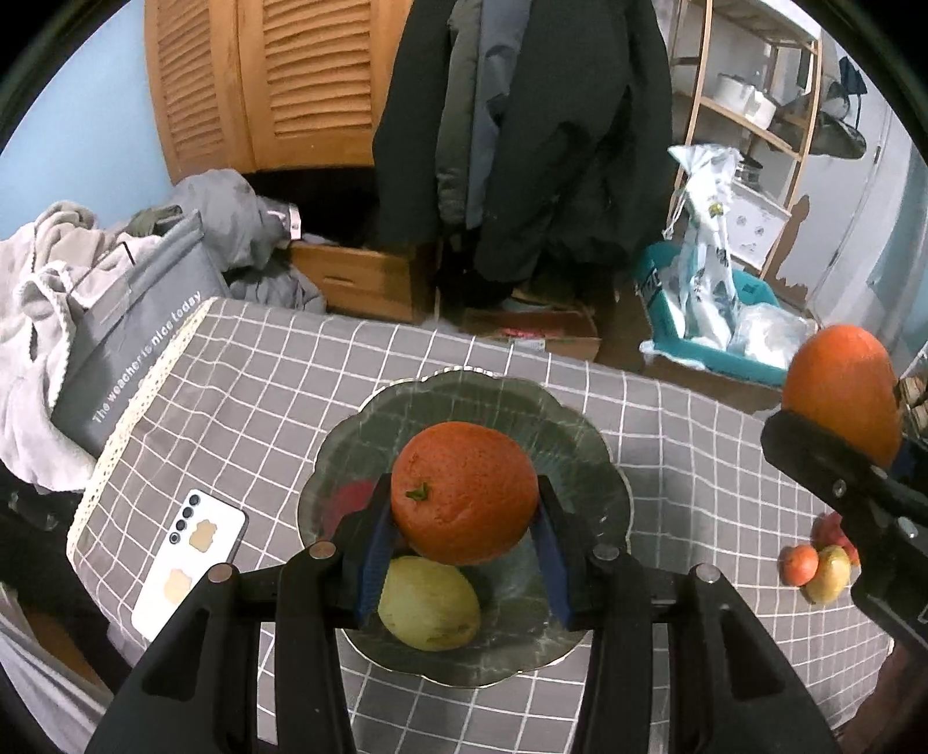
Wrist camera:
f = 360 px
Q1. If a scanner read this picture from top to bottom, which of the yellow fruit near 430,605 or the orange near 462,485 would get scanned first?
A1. the orange

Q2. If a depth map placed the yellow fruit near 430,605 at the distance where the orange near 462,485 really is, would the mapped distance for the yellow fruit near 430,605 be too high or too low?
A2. too low

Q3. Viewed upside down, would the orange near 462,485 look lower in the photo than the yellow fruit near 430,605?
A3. yes

